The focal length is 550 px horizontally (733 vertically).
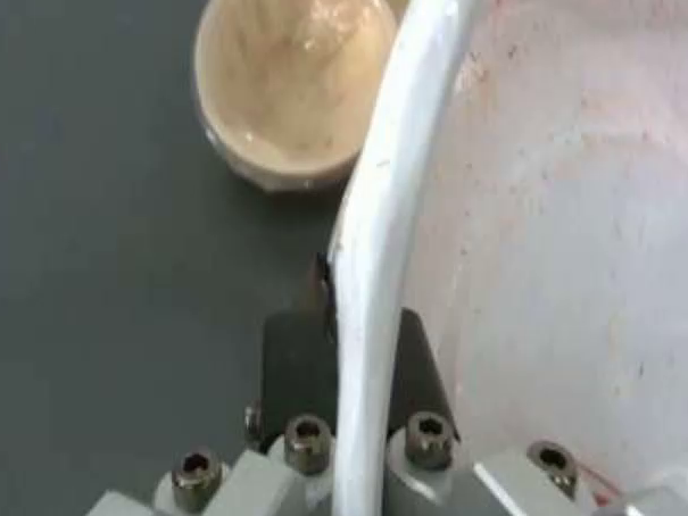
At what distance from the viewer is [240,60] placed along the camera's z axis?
0.43m

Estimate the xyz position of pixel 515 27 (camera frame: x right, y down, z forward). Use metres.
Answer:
(0.046, -0.047, 0.159)

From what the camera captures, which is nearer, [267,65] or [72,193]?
[72,193]

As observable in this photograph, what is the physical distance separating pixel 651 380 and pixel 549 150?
0.200 ft

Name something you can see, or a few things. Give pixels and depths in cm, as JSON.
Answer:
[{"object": "inner wall", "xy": [646, 197], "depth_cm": 17.5}]

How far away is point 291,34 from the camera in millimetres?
484

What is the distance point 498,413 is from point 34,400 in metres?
0.27

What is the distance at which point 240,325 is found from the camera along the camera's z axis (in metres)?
0.37

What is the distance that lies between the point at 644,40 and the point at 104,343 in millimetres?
299

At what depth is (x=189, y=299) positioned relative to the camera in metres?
0.36

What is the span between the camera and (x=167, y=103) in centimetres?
42.2

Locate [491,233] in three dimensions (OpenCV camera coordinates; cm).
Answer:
(4.3, -0.5, 16.9)

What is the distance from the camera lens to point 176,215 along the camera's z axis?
0.39m

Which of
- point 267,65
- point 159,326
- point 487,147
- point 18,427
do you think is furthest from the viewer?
point 267,65

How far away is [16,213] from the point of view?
34.8 cm

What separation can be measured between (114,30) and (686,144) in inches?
15.87

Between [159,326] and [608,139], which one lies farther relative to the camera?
[159,326]

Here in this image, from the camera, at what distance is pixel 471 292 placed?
0.17 meters
